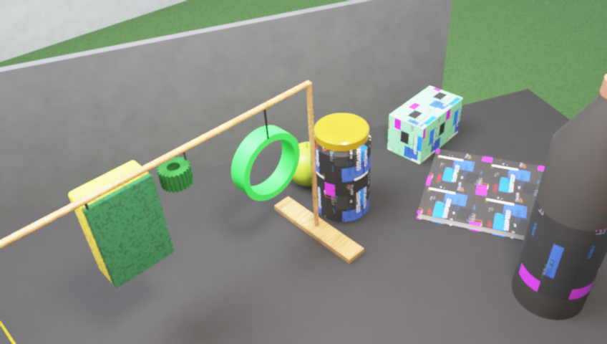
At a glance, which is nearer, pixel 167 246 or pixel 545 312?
pixel 167 246

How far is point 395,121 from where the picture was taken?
2.993 feet

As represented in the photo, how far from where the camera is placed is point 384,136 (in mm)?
991

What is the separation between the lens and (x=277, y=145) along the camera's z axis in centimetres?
137.5

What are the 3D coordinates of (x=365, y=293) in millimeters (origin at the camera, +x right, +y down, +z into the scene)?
(82, 160, 720)

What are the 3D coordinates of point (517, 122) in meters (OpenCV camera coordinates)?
(0.392, -0.090, 1.001)

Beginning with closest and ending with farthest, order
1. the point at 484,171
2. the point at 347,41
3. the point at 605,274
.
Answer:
the point at 605,274 < the point at 484,171 < the point at 347,41

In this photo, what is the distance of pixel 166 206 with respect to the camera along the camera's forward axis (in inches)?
34.47

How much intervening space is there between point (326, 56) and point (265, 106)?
2.247 feet

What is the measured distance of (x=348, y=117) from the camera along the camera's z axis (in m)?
0.779

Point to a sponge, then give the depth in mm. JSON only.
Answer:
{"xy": [124, 224], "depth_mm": 556}

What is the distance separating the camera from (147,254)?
59.5 centimetres

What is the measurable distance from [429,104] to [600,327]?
0.431 metres

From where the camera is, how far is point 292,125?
4.441 ft

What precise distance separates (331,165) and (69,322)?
15.86 inches

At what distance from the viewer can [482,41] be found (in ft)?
9.263

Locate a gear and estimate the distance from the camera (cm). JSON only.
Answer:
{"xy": [175, 175], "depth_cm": 55.6}

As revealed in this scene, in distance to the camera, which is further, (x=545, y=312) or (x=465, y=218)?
(x=465, y=218)

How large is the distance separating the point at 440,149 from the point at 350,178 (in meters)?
0.242
